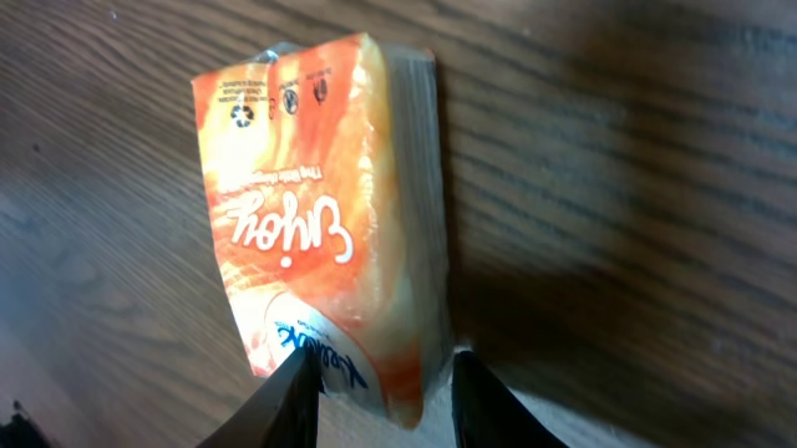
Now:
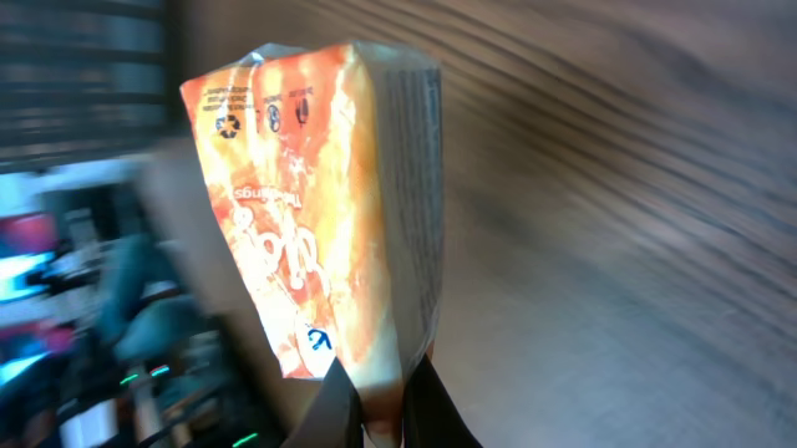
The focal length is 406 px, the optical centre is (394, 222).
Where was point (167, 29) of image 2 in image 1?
out of view
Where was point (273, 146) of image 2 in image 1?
moved
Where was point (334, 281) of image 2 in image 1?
moved
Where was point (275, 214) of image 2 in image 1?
moved
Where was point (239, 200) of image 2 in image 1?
moved
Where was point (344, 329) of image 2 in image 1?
moved
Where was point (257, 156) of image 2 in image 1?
moved
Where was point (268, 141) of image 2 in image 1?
moved
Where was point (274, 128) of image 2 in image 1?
moved
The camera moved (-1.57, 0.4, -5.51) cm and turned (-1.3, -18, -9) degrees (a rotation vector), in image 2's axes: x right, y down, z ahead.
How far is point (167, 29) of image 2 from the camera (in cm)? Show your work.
Same point in image 1: out of view, so can't triangulate
Depth ≈ 35.3 cm
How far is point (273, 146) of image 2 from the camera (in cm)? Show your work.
Same point in image 1: it moved, so can't triangulate
Depth ≈ 7.1 cm
